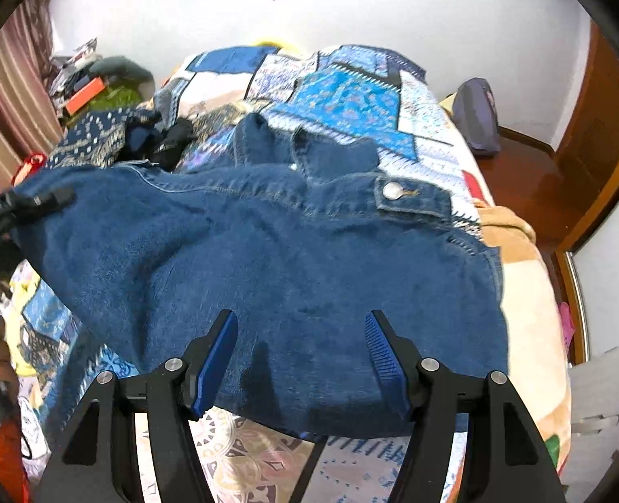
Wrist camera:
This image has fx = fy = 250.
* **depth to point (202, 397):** 63 millimeters
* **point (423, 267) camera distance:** 212 millimeters
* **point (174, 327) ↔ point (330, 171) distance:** 222 millimeters
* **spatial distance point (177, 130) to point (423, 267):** 462 millimeters
